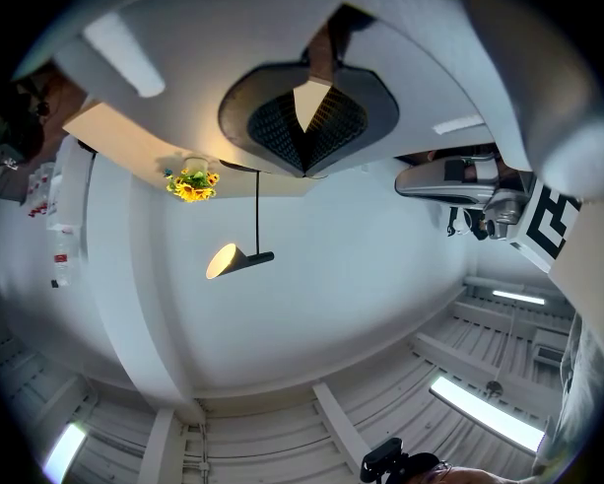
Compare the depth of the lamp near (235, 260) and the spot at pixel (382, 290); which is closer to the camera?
the lamp near (235, 260)
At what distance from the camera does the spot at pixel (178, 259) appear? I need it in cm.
94.7 centimetres
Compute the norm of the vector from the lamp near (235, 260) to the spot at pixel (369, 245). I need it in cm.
141.1 centimetres
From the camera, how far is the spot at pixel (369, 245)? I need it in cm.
151.4 centimetres
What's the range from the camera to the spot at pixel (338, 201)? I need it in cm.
139.0 centimetres
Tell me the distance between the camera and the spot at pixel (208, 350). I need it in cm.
98.5 centimetres
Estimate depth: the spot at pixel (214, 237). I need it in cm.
104.1 centimetres
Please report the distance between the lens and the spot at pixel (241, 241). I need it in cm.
110.8 centimetres
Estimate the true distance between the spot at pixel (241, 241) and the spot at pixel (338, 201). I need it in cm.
94.8 centimetres
